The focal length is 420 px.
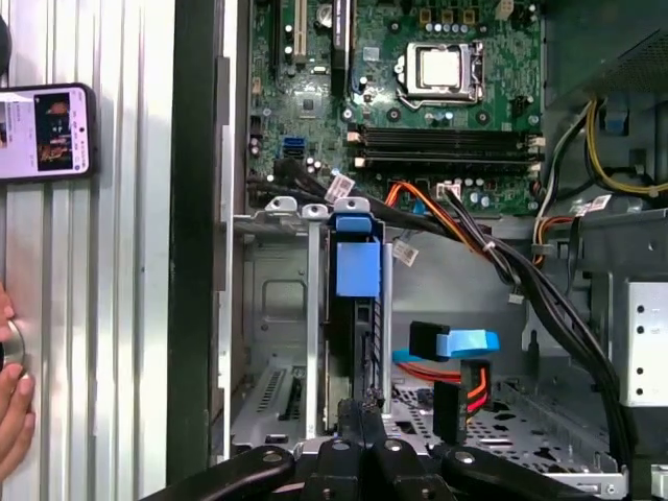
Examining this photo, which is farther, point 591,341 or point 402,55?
point 402,55

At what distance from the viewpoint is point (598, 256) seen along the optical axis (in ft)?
0.888

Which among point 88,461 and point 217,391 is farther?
point 88,461

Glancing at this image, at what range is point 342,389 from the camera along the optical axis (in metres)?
0.204

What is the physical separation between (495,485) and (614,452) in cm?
16.9

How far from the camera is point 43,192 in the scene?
1.156 ft

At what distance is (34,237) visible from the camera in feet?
1.155

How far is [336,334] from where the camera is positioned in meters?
0.205

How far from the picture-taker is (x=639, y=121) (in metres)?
0.356

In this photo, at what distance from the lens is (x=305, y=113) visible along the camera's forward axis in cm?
33.9

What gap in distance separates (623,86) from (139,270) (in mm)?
412

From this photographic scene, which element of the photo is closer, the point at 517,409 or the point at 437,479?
the point at 437,479

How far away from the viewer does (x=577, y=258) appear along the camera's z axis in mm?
279

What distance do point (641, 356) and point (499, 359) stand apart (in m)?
0.168

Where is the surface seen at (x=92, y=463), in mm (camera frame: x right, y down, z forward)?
(-208, 180, 354)

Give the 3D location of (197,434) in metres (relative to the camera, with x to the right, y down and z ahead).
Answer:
(-0.060, 0.079, 0.182)

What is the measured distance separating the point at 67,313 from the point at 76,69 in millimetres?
211

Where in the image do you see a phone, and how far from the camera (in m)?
(47, 129), 0.339 m
